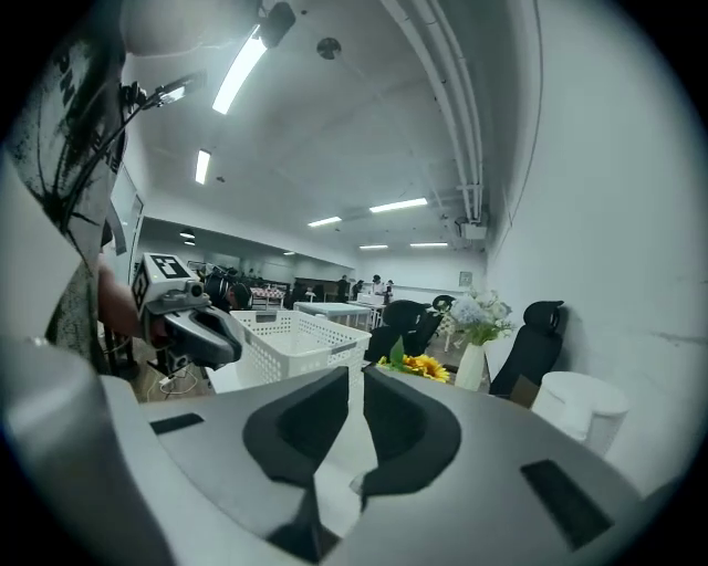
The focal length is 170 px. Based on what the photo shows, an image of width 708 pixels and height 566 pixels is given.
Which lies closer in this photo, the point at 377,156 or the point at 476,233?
the point at 377,156

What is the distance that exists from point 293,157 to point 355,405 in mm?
4203

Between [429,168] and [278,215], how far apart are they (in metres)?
4.79

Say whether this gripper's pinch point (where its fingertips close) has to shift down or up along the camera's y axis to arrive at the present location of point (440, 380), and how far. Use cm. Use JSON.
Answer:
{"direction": "down", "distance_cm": 17.8}

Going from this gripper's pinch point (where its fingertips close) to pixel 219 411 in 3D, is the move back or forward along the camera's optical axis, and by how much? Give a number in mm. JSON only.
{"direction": "back", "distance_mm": 66}

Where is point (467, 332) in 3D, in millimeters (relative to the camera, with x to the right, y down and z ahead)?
(268, 114, 352)

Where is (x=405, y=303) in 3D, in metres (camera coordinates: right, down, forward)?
(0.250, 0.094, 0.825)

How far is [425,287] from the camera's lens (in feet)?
18.13

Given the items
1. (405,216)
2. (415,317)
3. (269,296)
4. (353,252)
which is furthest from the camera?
(353,252)

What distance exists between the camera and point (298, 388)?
0.239ft

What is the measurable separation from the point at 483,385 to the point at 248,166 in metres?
6.20

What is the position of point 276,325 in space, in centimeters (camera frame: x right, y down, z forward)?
(-28.6, 14.5, 55.8)

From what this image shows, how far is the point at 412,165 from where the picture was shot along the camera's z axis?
9.275ft

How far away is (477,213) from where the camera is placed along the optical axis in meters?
2.66

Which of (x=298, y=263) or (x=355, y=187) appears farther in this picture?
(x=298, y=263)

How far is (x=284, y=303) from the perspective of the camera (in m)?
4.75

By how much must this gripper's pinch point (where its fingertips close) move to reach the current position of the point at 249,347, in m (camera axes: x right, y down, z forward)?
(-0.239, 0.092, 0.230)

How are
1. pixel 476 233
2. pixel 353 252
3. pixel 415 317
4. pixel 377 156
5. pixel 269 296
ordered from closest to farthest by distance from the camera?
pixel 415 317 → pixel 377 156 → pixel 476 233 → pixel 269 296 → pixel 353 252

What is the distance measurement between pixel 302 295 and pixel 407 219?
13.372 feet

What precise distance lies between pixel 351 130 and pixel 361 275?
4.86 meters

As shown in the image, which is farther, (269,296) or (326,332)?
(269,296)

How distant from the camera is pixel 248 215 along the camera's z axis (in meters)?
4.43

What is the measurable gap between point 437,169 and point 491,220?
1.82 metres

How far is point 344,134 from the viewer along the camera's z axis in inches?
91.34

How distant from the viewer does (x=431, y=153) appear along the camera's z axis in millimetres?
2318

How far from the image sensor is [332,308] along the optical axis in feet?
8.51

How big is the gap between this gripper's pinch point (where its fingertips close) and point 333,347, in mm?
212
